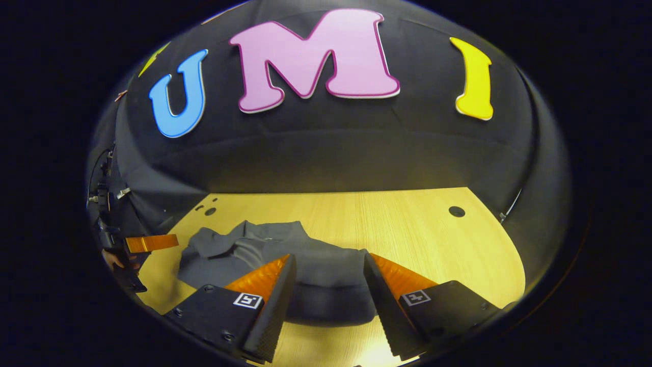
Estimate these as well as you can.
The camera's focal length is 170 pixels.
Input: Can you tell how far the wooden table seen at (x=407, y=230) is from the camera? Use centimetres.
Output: 34.1 centimetres
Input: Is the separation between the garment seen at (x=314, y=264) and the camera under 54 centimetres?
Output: yes
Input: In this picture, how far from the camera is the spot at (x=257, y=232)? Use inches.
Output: 14.7 inches
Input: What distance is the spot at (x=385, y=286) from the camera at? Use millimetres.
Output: 87 millimetres
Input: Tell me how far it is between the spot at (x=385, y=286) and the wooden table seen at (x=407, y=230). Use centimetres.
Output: 29.8 centimetres
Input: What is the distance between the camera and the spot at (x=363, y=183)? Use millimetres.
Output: 475 millimetres
